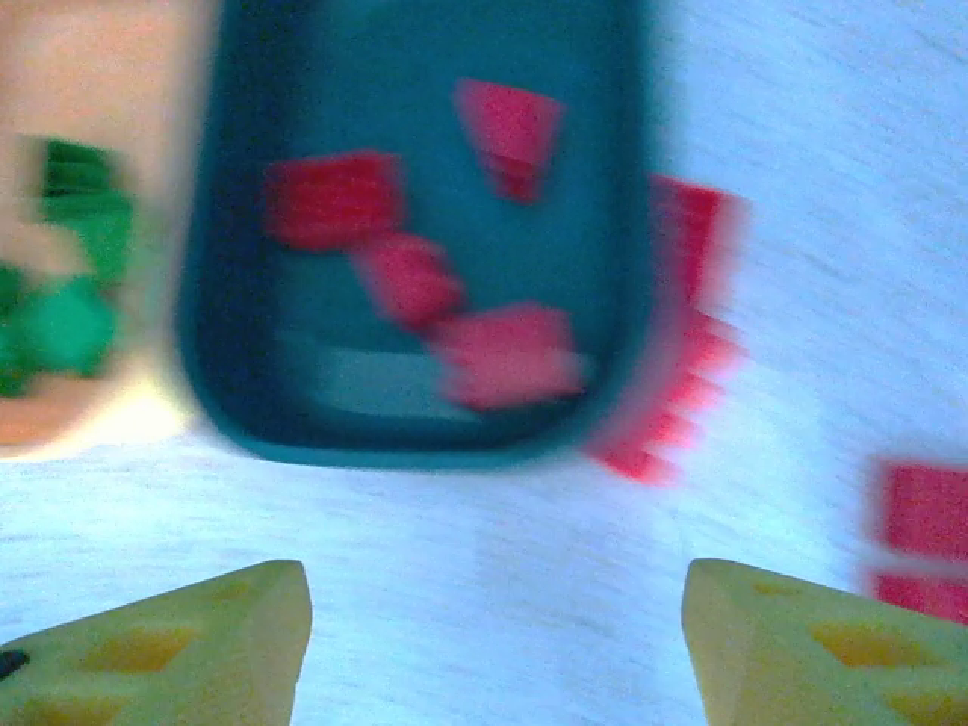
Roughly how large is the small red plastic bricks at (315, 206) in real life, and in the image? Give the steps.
Real size: about 5.7 cm
Edges: (266, 213), (401, 195)
Size in pixels = sqrt((401 - 266)^2 + (213 - 195)^2) = 136 px
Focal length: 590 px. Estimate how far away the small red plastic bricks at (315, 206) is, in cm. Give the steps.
Distance from the camera = focal length * real size / size in pixels = 590 * 5.7 / 136 = 24.7 cm
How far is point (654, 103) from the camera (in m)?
0.185
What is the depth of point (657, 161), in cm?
18.2
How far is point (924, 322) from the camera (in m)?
0.223
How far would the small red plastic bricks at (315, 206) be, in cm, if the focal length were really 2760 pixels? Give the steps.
Distance from the camera = focal length * real size / size in pixels = 2760 * 5.7 / 136 = 115.7 cm
